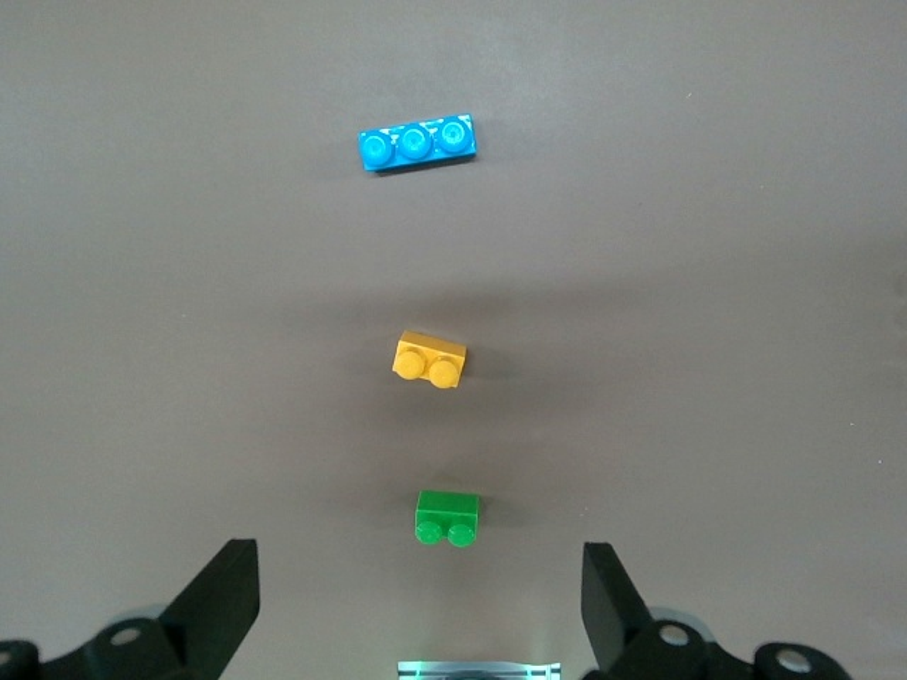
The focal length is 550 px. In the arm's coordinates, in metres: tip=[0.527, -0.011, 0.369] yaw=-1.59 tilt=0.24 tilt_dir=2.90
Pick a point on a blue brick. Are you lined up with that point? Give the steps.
Blue brick: at (420, 142)
Where the gripper would land: (466, 288)
Offset right in the picture: about -0.034 m
Offset up in the picture: about 0.128 m
Picture right, in the arm's axes = (cos(yaw), sin(yaw)) = (cos(-1.59), sin(-1.59)) = (-0.019, -1.000)
Picture up, in the arm's axes = (-sin(yaw), cos(yaw)) = (1.000, -0.019)
Move = offset right * picture right + offset up * picture up = -0.034 * (-0.019, -1.000) + 0.128 * (1.000, -0.019) = (0.129, 0.032) m
Goal = tip + move = (0.527, -0.011) + (0.129, 0.032) = (0.656, 0.021) m
Length of the move = sqrt(0.129^2 + 0.032^2) = 0.133 m
Lined up (within 0.02 m)? 0.133 >= 0.02, so no
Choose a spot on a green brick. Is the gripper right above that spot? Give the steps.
Green brick: at (445, 516)
Where the gripper would land: (466, 288)
Offset right in the picture: about -0.023 m
Offset up in the picture: about -0.224 m
Picture right, in the arm's axes = (cos(yaw), sin(yaw)) = (cos(-1.59), sin(-1.59)) = (-0.019, -1.000)
Picture up, in the arm's axes = (-sin(yaw), cos(yaw)) = (1.000, -0.019)
Move = offset right * picture right + offset up * picture up = -0.023 * (-0.019, -1.000) + (-0.224) * (1.000, -0.019) = (-0.224, 0.027) m
Goal = tip + move = (0.527, -0.011) + (-0.224, 0.027) = (0.303, 0.016) m
Length of the move = sqrt((-0.224)^2 + 0.027^2) = 0.226 m
Lined up (within 0.02 m)? 0.226 >= 0.02, so no
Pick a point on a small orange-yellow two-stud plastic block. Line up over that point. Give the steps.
Small orange-yellow two-stud plastic block: at (427, 357)
Where the gripper would land: (466, 288)
Offset right in the picture: about -0.036 m
Offset up in the picture: about -0.055 m
Picture right, in the arm's axes = (cos(yaw), sin(yaw)) = (cos(-1.59), sin(-1.59)) = (-0.019, -1.000)
Picture up, in the arm's axes = (-sin(yaw), cos(yaw)) = (1.000, -0.019)
Move = offset right * picture right + offset up * picture up = -0.036 * (-0.019, -1.000) + (-0.055) * (1.000, -0.019) = (-0.054, 0.037) m
Goal = tip + move = (0.527, -0.011) + (-0.054, 0.037) = (0.473, 0.026) m
Length of the move = sqrt((-0.054)^2 + 0.037^2) = 0.065 m
Lined up before moving (within 0.02 m)? 0.065 >= 0.02, so no
